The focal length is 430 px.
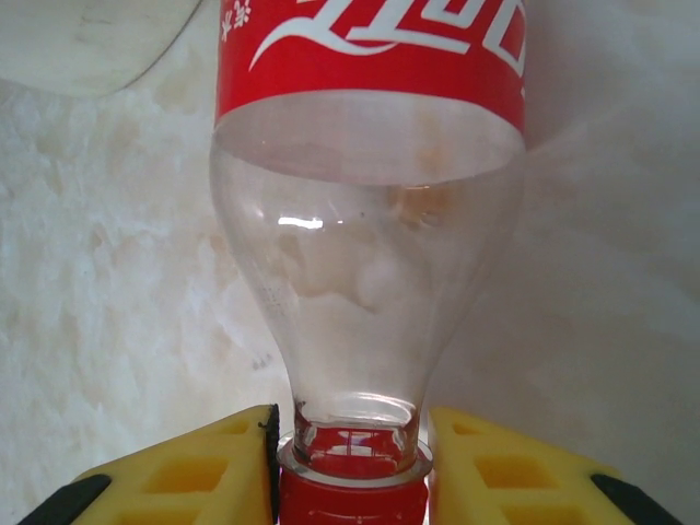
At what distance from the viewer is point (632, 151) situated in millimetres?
91

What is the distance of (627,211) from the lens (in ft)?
0.301

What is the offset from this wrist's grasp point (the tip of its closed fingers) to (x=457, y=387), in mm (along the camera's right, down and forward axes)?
(27, -4, 18)

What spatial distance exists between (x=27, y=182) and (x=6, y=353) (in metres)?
0.114

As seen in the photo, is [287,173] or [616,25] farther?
[616,25]

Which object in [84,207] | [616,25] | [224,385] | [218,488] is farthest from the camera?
[84,207]

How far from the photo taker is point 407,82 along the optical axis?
0.066m

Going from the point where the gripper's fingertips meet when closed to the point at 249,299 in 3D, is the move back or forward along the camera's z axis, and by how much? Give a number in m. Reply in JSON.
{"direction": "forward", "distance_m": 0.061}

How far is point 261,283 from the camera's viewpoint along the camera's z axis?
3.01 inches

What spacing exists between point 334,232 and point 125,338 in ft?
0.562

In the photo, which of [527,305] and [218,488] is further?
[527,305]

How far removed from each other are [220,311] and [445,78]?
12.5 cm

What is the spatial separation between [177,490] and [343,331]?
0.124ft

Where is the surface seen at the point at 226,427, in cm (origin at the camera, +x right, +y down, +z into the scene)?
(-2.3, 3.0, 8.1)

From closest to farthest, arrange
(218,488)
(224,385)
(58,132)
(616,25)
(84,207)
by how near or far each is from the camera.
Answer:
(218,488), (616,25), (224,385), (84,207), (58,132)

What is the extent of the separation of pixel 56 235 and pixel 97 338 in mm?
75

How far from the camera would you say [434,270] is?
75mm

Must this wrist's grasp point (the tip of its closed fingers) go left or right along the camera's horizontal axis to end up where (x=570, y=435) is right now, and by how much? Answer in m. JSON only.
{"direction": "right", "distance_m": 0.049}

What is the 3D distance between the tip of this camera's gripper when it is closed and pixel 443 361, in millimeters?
33

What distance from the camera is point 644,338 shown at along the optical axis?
89mm

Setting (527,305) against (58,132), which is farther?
(58,132)

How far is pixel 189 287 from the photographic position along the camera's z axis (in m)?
0.174

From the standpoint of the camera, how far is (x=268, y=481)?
76 millimetres

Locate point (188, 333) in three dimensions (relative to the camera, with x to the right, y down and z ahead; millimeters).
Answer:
(-65, 27, 174)

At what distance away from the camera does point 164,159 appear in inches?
7.37

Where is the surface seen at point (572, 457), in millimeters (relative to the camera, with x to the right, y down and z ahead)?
(36, 30, 68)

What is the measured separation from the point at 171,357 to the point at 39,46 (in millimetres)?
134
